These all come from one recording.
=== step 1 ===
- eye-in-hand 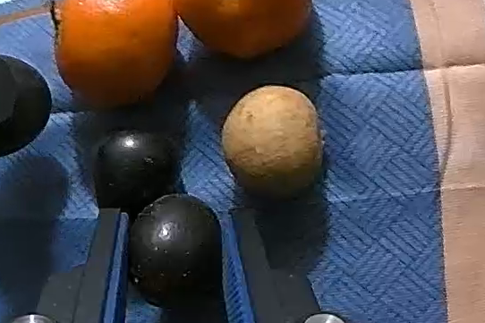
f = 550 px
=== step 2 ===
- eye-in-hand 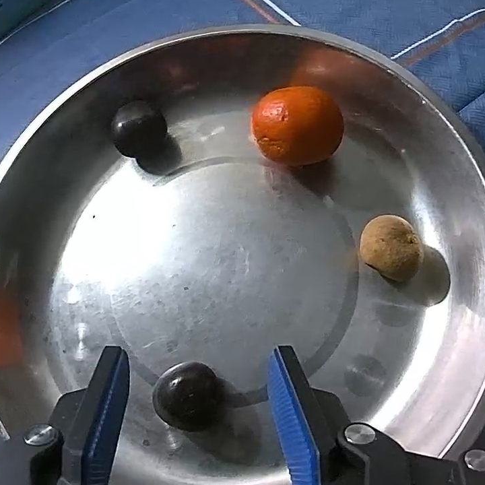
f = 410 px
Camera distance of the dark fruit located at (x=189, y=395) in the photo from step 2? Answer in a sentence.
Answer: The estimated depth of the dark fruit located at (x=189, y=395) in the photo from step 2 from the camera is 0.143 m.
